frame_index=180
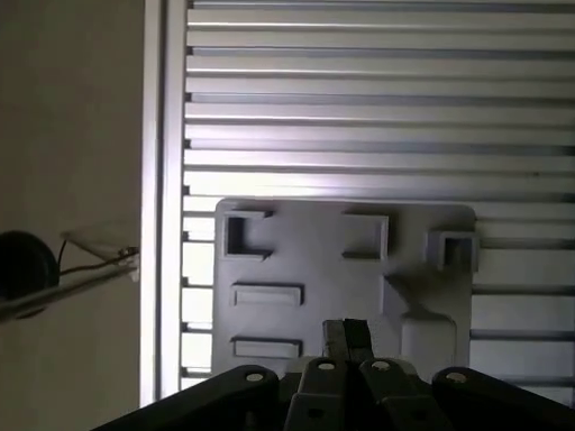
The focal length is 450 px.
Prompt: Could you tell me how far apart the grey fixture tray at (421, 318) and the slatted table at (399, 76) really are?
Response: 219 mm

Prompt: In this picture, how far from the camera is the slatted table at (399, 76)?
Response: It's roughly 368 mm from the lens.

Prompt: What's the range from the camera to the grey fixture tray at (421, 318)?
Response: The depth is 233 mm.

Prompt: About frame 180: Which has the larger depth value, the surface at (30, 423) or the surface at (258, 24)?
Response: The surface at (30, 423) is deeper.

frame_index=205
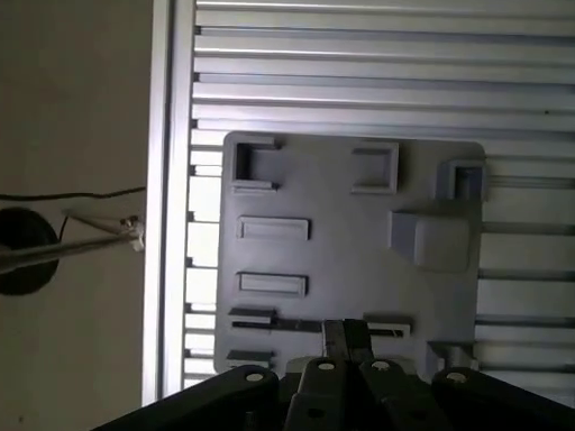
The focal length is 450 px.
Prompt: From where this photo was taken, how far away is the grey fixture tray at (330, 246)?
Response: The grey fixture tray at (330, 246) sits about 367 mm away.

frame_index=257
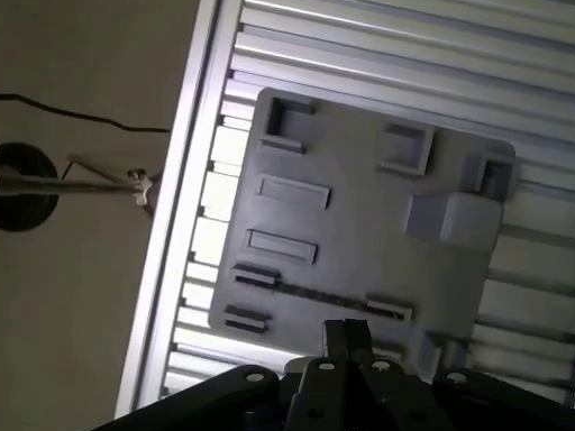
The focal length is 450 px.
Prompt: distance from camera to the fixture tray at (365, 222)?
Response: Estimated at 362 mm.

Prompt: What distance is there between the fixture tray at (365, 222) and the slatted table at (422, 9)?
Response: Approximately 183 mm.

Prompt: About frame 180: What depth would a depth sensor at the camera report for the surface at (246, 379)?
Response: 109 mm, roughly.

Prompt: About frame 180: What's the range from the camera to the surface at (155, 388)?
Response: The surface at (155, 388) sits about 392 mm away.

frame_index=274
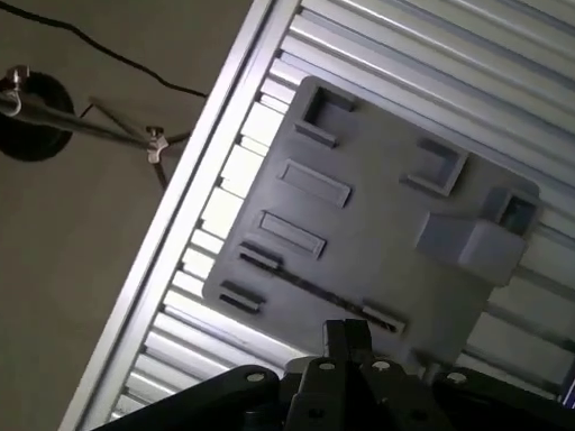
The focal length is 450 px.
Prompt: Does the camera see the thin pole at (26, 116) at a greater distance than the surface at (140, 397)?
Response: yes

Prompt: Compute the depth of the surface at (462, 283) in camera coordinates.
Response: 360 mm or so.

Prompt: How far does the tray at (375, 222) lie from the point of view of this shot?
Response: About 361 mm from the camera.

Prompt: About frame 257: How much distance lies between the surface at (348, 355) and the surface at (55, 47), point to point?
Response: approx 1324 mm

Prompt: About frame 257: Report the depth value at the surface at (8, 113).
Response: The camera is 1214 mm from the surface at (8, 113).

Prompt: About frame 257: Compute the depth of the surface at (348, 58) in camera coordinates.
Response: It's 368 mm away.

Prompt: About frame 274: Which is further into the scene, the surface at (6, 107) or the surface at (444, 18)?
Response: Looks like the surface at (6, 107).

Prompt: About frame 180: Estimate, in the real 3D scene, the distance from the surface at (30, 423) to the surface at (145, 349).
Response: 1124 mm or so.

